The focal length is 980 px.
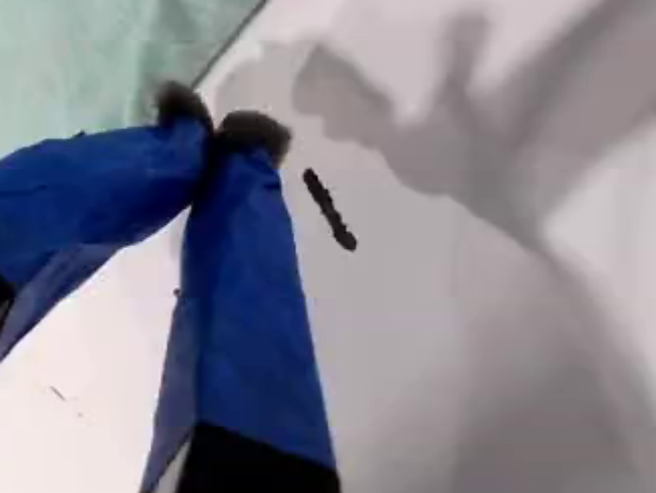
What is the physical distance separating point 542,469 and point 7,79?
5.04 inches

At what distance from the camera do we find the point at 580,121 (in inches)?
5.79

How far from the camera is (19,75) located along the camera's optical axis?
0.649ft

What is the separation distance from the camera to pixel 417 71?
6.20 inches

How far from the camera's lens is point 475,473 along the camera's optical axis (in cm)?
16.6

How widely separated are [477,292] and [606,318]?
0.019 m

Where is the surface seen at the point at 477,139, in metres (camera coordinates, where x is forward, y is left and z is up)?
(0.155, -0.023, 0.016)

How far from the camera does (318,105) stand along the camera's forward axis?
167 millimetres

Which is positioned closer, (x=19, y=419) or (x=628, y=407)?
(x=628, y=407)

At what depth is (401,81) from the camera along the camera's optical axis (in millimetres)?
159

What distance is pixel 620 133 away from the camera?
14.5 cm

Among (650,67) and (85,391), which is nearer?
(650,67)

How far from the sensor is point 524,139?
5.96 inches

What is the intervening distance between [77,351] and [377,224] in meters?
0.078

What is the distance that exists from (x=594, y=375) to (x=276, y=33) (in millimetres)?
75

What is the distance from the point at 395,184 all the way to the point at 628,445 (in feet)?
0.171

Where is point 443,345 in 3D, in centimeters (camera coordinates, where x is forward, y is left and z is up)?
(16.4, -1.9, -1.6)

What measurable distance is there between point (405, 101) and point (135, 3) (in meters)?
0.056

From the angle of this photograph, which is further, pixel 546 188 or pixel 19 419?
pixel 19 419

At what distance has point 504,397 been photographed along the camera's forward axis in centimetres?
16.1

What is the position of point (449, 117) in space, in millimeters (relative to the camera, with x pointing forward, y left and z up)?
(156, -19, 20)
